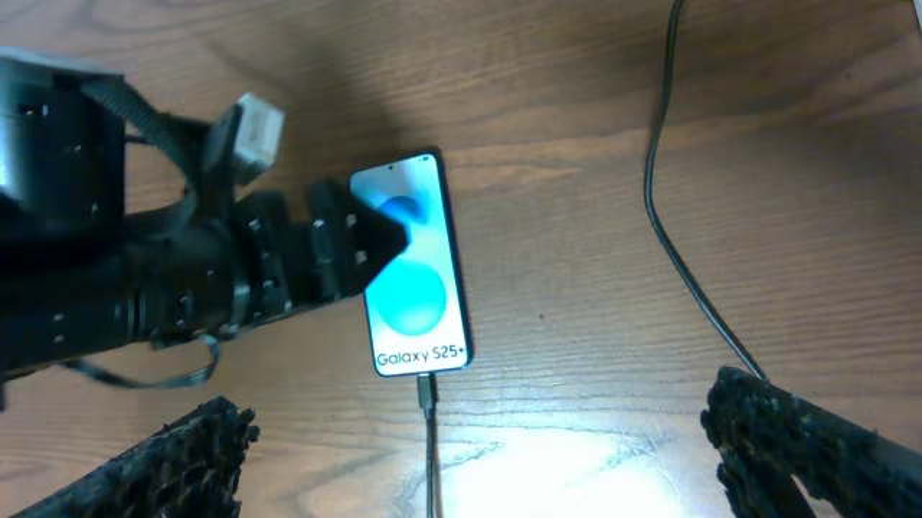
Are my finger tips less than 18 cm off from the phone at 414,294? Write 1 for yes and 0 for no.

0

